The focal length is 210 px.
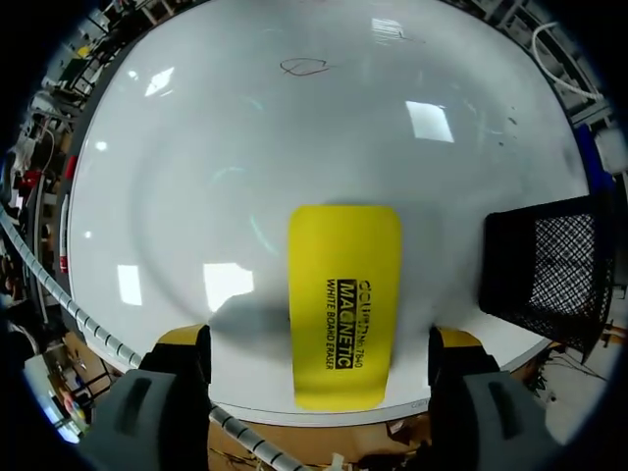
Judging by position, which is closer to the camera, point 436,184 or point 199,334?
point 199,334

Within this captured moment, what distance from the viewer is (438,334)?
0.081 meters

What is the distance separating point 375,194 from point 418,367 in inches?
4.66

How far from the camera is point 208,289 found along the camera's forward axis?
11.3 cm

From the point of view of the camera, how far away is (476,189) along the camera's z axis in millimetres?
112

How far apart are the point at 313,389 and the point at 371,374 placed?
30 mm

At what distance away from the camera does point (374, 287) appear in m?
0.084

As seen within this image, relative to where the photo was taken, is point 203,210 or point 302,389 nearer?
point 302,389

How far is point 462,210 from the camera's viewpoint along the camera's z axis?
112 mm

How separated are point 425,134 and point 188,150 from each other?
0.165m

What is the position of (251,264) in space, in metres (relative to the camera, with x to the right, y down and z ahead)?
(-0.038, 0.014, 0.113)

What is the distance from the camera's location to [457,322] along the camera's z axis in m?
0.110

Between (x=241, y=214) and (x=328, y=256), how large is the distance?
6.0cm

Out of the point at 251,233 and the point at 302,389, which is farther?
the point at 251,233

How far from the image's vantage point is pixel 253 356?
112 millimetres

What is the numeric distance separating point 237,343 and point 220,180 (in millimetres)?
104

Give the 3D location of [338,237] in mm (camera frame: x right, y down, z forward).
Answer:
(8, -1, 85)

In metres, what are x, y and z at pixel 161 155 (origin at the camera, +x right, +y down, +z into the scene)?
(-0.123, -0.066, 0.117)

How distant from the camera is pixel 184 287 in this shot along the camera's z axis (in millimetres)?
114

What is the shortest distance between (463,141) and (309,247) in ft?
0.449

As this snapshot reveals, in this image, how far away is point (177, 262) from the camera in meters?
0.114
